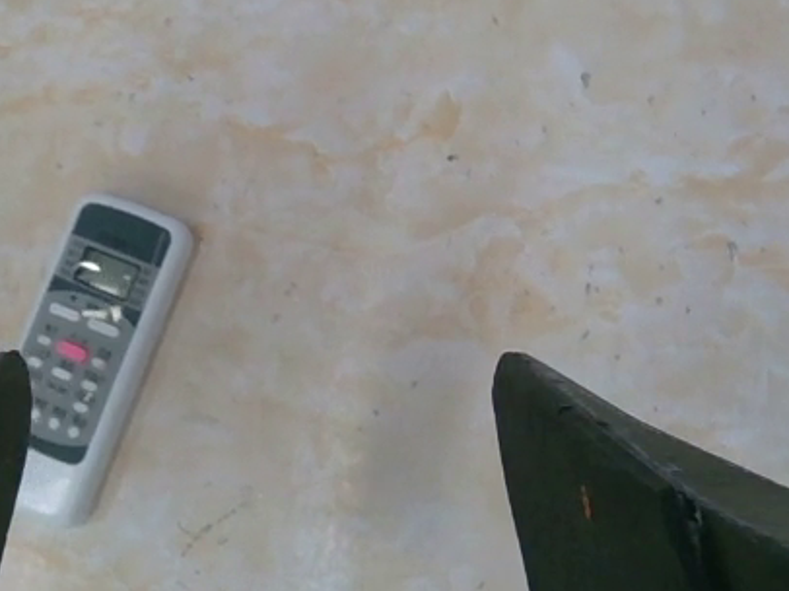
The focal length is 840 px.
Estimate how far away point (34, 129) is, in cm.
38.8
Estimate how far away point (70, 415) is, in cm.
33.6
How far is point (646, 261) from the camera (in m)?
0.311
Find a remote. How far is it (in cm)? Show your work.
Position in the image: (127, 253)
Edge pixels: (24, 508), (143, 206)
Size in the image = √((143 - 24)² + (508 - 206)²) = 325 px
Real size ≈ 13.0 cm
Distance from the camera = focal length × real size / size in the image = 840 × 13.0 / 325 = 33.6 cm
